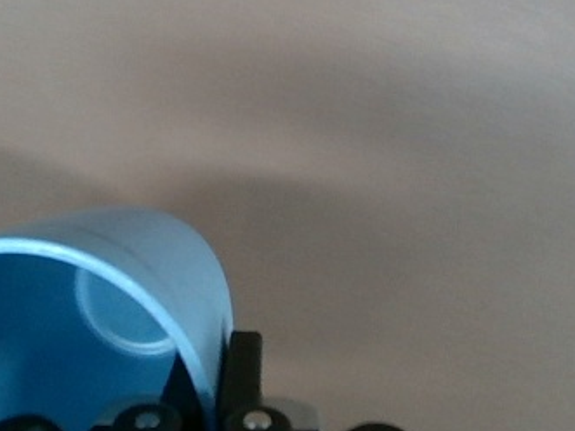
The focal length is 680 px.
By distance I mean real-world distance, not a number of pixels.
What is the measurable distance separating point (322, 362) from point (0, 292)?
15.1 cm

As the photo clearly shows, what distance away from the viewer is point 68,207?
25.6cm

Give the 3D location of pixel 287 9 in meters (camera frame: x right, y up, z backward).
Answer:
(0.000, 0.078, -0.250)

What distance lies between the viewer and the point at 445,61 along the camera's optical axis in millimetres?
268

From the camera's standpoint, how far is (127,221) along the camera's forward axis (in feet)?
0.66

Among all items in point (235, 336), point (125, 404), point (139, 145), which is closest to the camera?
point (125, 404)

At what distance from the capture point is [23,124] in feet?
0.80

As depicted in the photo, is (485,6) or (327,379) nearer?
(485,6)

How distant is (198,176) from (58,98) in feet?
0.20

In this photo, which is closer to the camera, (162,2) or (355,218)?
(162,2)

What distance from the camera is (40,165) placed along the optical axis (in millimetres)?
249

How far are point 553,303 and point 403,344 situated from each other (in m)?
0.07

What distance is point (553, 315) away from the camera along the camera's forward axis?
0.32m

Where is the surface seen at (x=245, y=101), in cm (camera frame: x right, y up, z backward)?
(-1.6, 4.4, -25.7)

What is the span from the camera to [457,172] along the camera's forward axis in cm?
28.4

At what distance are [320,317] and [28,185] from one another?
130mm

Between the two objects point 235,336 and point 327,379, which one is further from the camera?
point 327,379

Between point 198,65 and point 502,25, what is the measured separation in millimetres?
124

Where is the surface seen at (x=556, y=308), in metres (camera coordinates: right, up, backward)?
(0.122, -0.041, -0.315)

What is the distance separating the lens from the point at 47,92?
24.1 cm

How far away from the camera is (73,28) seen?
0.775 feet

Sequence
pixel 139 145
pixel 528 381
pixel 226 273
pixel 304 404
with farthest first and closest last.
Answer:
pixel 528 381
pixel 304 404
pixel 226 273
pixel 139 145

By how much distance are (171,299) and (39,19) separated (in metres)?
0.14
